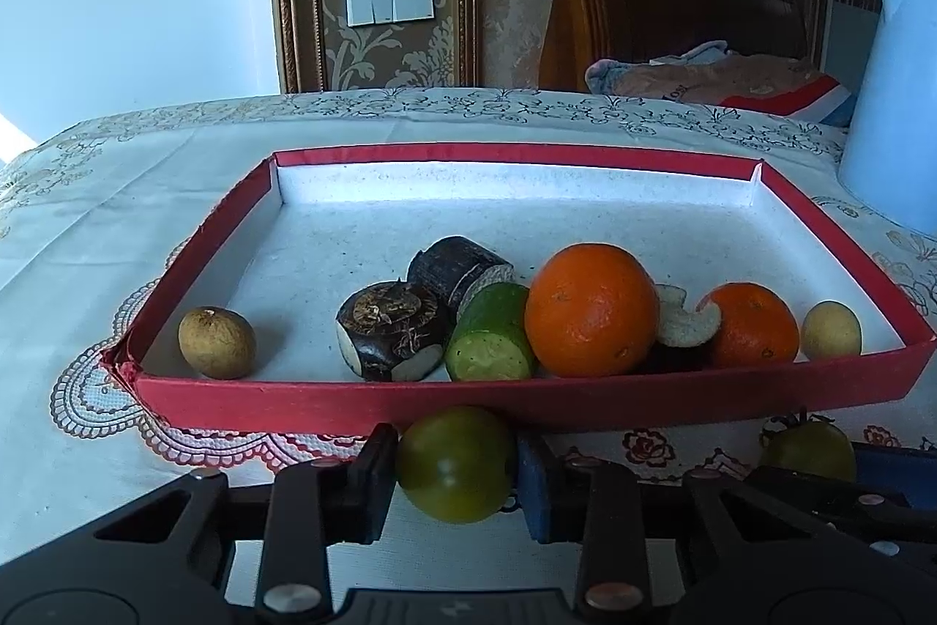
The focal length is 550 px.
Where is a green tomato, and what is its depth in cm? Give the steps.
Pixel: (454, 460)
Opposite edges: (455, 407), (455, 522)
Apparent size = 522 - 407 = 115 px
Actual size ≈ 3.1 cm
Distance = focal length * actual size / apparent size = 550 * 3.1 / 115 = 14.8 cm
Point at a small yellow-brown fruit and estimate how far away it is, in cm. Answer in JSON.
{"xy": [218, 341], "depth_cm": 18.6}
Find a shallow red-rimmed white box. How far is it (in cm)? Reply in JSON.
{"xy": [315, 226], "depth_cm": 30.2}
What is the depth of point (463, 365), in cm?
18.1
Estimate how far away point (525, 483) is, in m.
0.122
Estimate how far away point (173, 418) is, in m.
0.172
